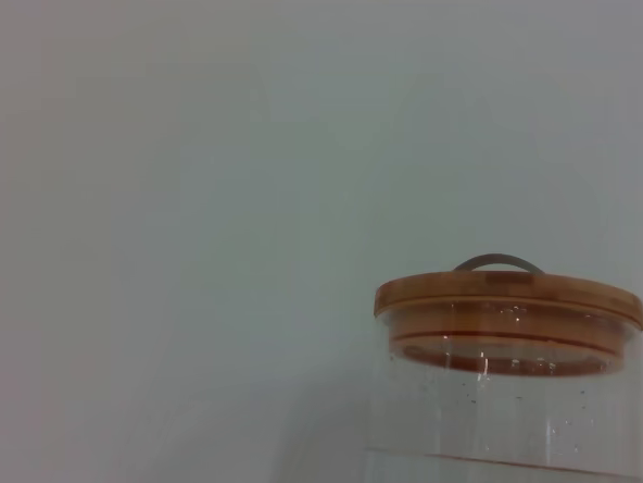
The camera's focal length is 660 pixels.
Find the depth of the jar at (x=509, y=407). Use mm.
333

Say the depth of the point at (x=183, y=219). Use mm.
496

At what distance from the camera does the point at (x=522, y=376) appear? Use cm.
33.3

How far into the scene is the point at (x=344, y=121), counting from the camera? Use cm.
52.6

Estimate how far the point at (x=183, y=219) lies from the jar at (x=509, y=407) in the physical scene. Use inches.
10.8

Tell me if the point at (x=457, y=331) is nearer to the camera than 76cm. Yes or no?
yes

